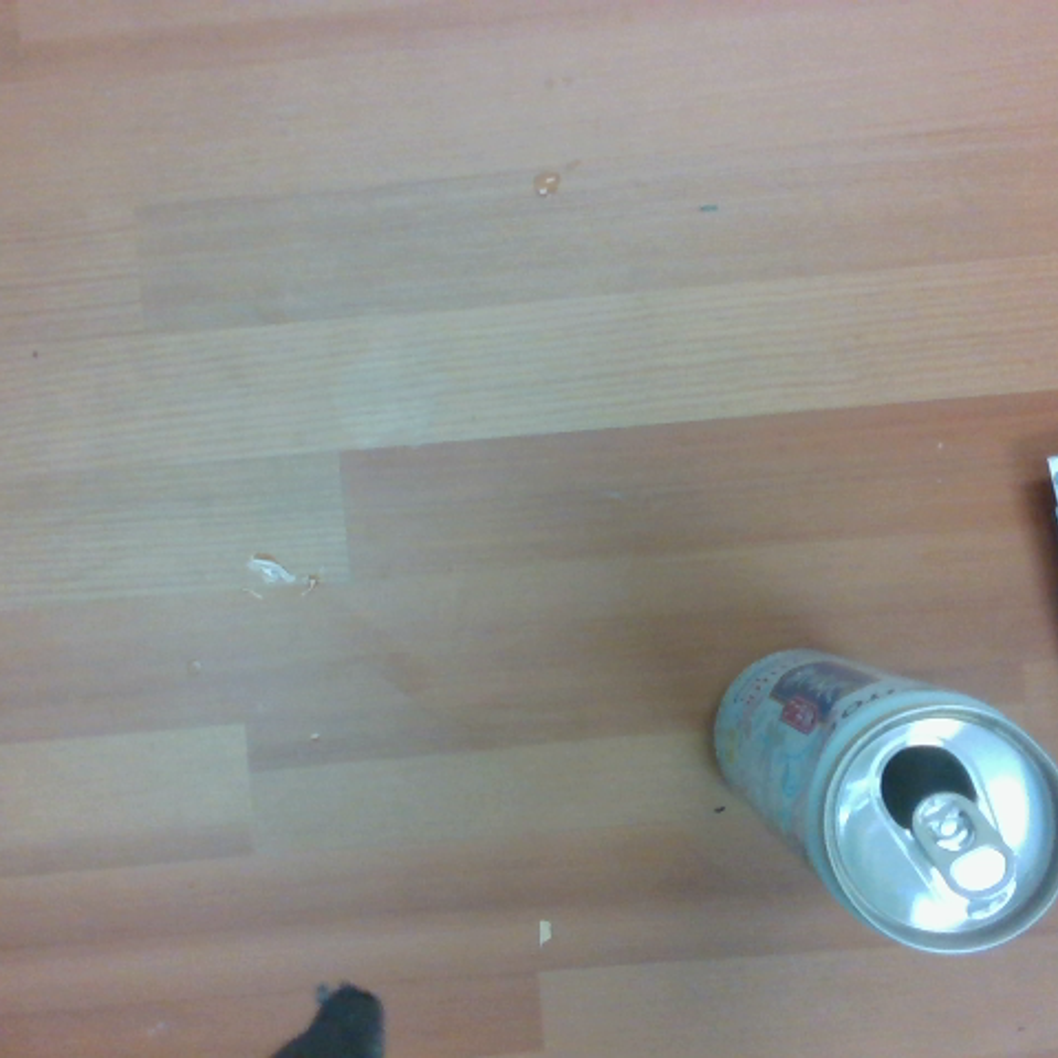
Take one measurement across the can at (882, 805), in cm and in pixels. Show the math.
Physical span ≈ 5.0 cm
Endpoints: (822, 878), (971, 698)
Span in pixels = sqrt((971 - 822)^2 + (878 - 698)^2) = 234 px
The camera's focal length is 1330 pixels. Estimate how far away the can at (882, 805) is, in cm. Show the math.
Depth = focal length * physical span / span in pixels = 1330 * 5.0 / 234 = 28.4 cm
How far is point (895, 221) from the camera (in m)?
0.436
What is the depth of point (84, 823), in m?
0.433
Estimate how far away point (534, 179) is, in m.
0.438
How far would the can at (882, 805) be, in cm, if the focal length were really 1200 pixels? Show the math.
Depth = focal length * physical span / span in pixels = 1200 * 5.0 / 234 = 25.6 cm
